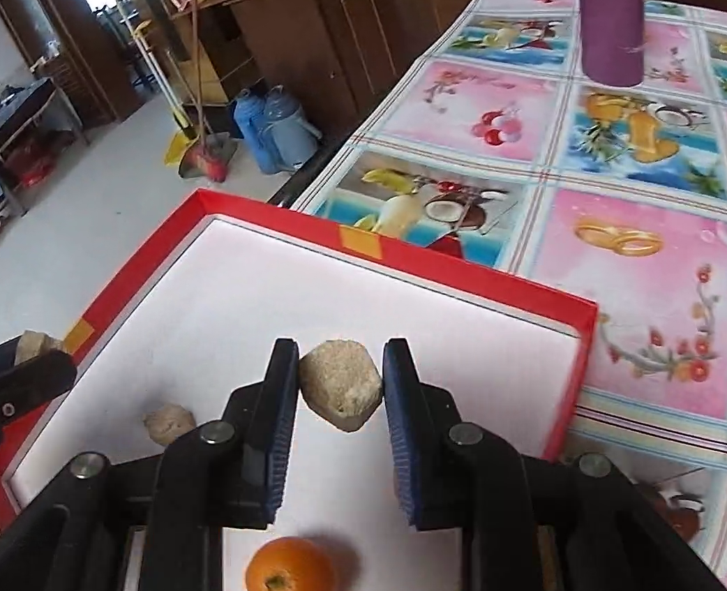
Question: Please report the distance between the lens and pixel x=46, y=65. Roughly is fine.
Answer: 2.7 meters

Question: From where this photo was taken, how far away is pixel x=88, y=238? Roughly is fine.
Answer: 1.9 meters

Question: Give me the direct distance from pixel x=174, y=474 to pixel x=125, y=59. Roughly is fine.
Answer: 4.0 meters

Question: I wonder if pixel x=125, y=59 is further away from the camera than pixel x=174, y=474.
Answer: Yep

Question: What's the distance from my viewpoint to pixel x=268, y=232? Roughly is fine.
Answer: 0.3 meters

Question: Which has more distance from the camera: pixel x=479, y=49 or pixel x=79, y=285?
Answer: Pixel x=79, y=285

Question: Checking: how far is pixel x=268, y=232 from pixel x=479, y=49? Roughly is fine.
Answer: 0.3 meters

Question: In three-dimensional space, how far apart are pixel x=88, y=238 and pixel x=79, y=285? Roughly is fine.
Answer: 0.4 meters

